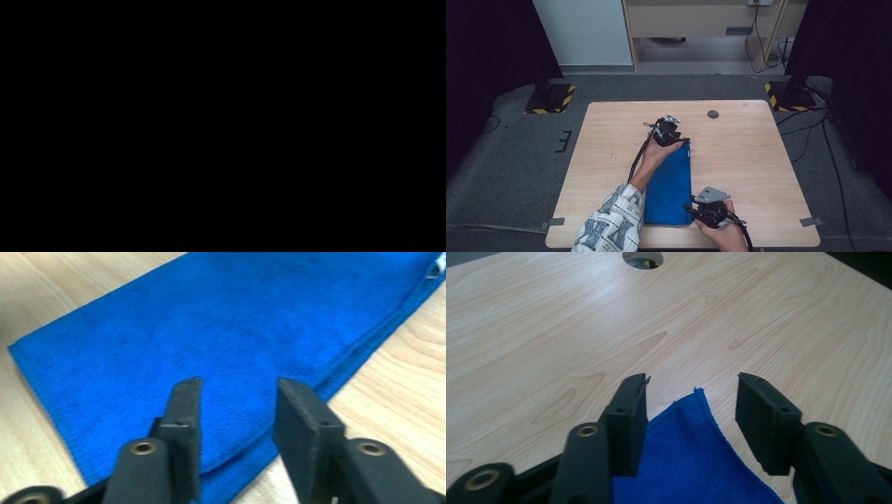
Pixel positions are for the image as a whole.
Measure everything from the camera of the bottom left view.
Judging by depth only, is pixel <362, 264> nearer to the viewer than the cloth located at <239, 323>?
no

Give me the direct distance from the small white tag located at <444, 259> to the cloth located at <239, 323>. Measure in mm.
151

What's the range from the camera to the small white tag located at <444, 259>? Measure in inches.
8.1

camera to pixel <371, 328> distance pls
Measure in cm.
18.6

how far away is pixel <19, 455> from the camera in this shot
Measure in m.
0.146

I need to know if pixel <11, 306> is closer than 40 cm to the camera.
yes

